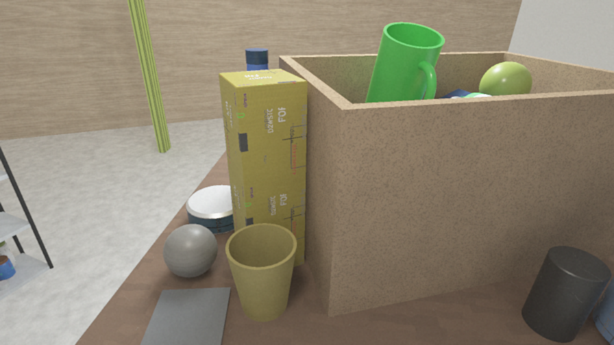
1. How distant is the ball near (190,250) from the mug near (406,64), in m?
approximately 0.311 meters
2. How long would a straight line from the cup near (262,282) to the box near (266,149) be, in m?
approximately 0.123 meters
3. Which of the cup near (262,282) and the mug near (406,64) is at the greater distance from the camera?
the mug
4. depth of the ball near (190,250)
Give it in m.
approximately 0.357 meters
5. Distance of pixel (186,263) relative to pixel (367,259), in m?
approximately 0.192 meters
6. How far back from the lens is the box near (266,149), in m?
approximately 0.319 meters
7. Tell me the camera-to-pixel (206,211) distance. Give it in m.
approximately 0.446 meters
